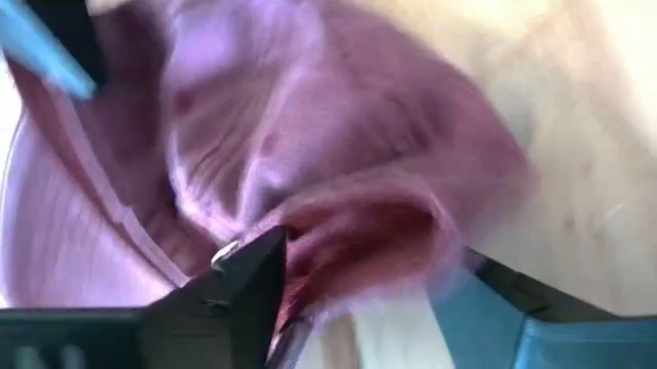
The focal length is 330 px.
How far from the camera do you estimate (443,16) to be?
0.380 feet

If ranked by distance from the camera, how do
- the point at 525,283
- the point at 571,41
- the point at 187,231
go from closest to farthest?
the point at 525,283 → the point at 571,41 → the point at 187,231

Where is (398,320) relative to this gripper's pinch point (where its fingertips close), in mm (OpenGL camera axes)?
(14, -28, -8)

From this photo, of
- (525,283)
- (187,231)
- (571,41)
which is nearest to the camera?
(525,283)

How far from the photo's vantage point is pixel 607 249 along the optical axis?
91 millimetres

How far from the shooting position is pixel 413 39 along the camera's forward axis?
0.12 m

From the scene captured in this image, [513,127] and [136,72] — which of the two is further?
[136,72]

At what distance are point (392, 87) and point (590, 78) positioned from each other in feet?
0.19

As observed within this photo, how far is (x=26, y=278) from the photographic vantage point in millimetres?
164

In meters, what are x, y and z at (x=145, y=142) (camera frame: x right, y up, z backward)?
(-0.083, 0.020, -0.148)

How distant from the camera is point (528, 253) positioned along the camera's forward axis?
9.8 cm

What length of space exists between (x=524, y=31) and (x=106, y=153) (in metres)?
0.17

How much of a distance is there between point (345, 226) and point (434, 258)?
1.10 inches

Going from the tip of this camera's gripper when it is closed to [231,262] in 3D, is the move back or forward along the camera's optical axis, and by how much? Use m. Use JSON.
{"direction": "back", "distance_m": 0.033}

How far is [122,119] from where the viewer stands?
14.8 cm

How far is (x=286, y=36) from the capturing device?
0.13 metres

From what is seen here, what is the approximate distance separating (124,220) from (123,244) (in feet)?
0.04

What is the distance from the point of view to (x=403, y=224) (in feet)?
0.33

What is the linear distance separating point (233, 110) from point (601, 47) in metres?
0.12

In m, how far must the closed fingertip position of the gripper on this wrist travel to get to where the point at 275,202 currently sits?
0.03

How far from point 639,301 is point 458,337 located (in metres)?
0.05

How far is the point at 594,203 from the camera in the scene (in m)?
0.09

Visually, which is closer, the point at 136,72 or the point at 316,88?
the point at 316,88

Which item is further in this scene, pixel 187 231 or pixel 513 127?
pixel 187 231

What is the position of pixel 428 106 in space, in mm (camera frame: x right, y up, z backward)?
(32, 27, -110)

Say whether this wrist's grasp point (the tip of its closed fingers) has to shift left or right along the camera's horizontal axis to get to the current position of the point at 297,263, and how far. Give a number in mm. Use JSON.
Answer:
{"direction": "left", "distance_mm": 21}

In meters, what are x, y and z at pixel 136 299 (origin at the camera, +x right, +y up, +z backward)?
(-0.088, -0.051, -0.149)
